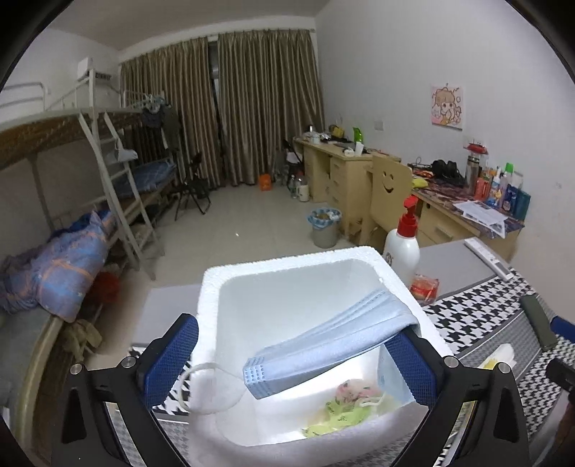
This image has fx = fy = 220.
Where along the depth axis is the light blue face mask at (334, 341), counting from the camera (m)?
0.096

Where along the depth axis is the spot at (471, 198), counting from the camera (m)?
0.823

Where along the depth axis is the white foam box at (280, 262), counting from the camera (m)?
0.209

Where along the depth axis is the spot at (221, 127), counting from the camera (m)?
3.017

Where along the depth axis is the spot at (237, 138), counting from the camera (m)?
3.132

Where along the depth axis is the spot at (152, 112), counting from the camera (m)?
1.862

